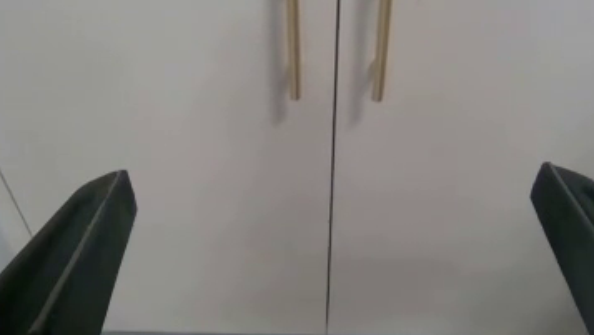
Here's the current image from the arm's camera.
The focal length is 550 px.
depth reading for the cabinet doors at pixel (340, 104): 548 millimeters
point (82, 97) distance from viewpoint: 555 millimeters
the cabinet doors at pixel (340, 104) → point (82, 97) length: 261 millimeters
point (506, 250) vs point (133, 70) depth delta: 157 millimeters
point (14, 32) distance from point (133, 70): 113 millimeters
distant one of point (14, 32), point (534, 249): point (534, 249)
